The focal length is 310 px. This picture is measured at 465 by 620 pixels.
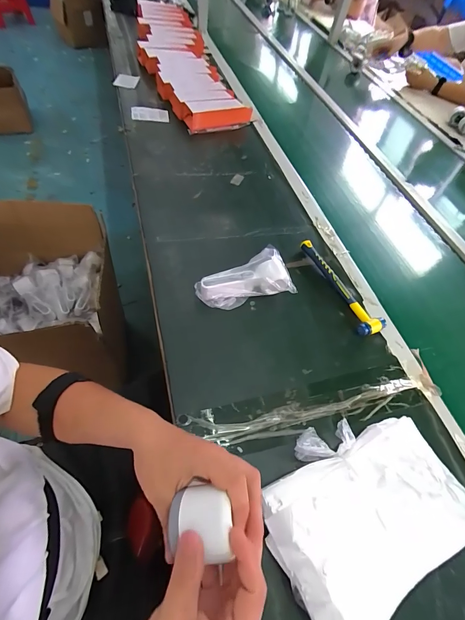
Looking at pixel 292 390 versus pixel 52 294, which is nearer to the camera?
pixel 292 390

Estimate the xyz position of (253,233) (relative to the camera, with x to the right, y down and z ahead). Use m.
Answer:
(0.048, -0.175, 0.721)

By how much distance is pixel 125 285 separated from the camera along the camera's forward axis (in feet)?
4.988

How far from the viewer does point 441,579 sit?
38.6 cm

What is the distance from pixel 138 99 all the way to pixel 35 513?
3.757 feet

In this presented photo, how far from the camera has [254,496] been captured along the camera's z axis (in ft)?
0.908

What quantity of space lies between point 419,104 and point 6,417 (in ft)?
5.859

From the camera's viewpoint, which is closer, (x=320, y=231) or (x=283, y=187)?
(x=320, y=231)

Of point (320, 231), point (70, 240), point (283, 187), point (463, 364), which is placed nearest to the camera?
point (463, 364)

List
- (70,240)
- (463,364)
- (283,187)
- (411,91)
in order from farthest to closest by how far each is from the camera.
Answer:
(411,91) > (70,240) > (283,187) > (463,364)

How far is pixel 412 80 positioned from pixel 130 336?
1600 millimetres

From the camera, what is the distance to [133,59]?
1.156 m

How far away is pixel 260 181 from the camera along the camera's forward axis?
2.753 feet

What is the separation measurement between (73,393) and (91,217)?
0.705 meters

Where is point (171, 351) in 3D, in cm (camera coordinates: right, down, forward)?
(-10.3, 7.1, 53.1)

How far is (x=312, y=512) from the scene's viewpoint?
1.213ft

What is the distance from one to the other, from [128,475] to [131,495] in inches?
1.30

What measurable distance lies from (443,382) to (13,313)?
1.098 metres

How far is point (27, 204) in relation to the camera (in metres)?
0.882

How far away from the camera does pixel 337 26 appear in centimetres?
164.0

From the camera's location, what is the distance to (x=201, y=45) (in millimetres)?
1246

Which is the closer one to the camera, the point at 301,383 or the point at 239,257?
the point at 301,383

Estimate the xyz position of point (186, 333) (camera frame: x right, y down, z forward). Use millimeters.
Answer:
(-81, 41, 553)
